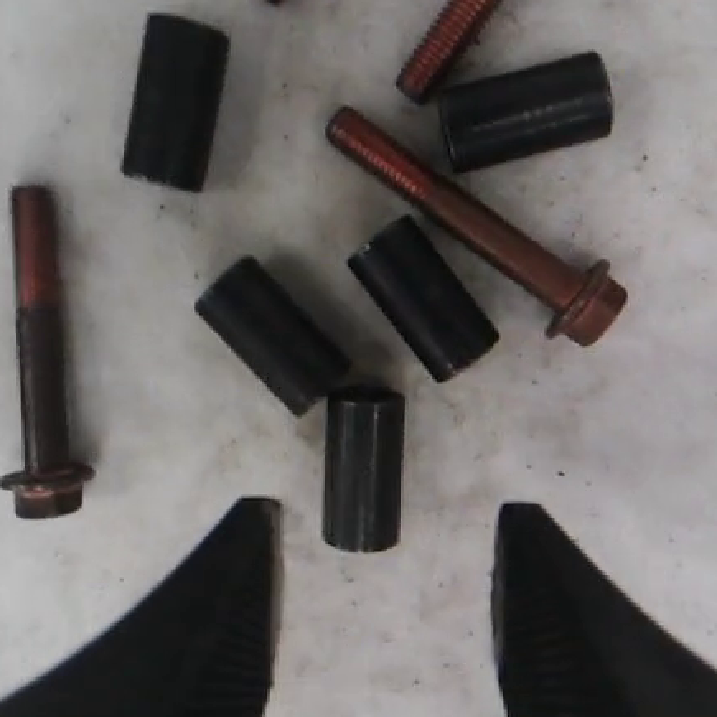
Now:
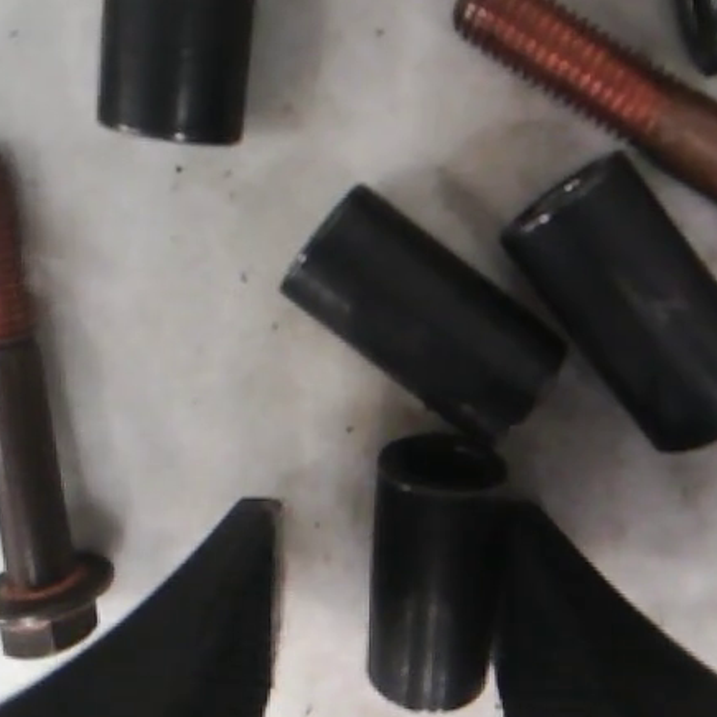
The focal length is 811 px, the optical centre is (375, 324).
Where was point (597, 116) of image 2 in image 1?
[401, 192]
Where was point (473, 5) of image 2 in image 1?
[336, 127]
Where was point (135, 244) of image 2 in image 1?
[129, 253]
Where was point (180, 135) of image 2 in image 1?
[169, 182]
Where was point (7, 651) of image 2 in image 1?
[19, 514]
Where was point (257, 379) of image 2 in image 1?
[199, 342]
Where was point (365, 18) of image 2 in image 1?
[277, 131]
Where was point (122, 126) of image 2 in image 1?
[135, 174]
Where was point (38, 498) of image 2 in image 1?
[51, 411]
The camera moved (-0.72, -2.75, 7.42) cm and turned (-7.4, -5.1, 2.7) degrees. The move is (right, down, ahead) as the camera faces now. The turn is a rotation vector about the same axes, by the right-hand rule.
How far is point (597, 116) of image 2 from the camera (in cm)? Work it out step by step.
Same point in image 1: (401, 192)
Lens distortion: small
With the camera's turn undone = (401, 192) rotated by (7.4, 5.1, -2.7) degrees = (467, 77)
Disparity in x = 467 - 597 = -130 px
Pixels from centre = 467 - 375 = 92 px
Depth = (focal length * move right - pixels from centre * move ahead) / disparity = (811 * (-0.72) - 92 * 7.42) / (-130) = (-583.92 - 682.64) / (-130) = -1266.56 / (-130) = 9.7 cm
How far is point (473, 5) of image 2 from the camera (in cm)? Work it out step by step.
Same point in image 1: (336, 127)
Lens distortion: small
With the camera's turn undone = (336, 127) rotated by (7.4, 5.1, -2.7) degrees = (396, 12)
Disparity in x = 396 - 473 = -77 px
Pixels from centre = 396 - 375 = 21 px
Depth = (focal length * move right - pixels from centre * move ahead) / disparity = (811 * (-0.72) - 21 * 7.42) / (-77) = (-583.92 - 155.82) / (-77) = -739.74 / (-77) = 9.6 cm
